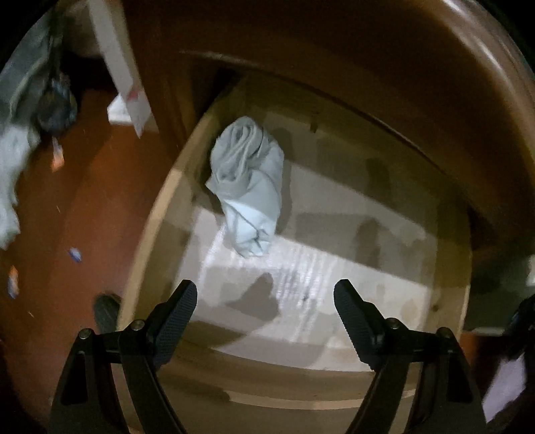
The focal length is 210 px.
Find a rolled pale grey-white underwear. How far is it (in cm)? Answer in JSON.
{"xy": [249, 186], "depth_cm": 15.9}
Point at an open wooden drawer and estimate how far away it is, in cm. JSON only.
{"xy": [150, 233], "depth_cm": 12.2}
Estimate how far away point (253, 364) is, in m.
0.169
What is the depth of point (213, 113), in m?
0.148
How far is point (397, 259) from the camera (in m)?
0.230
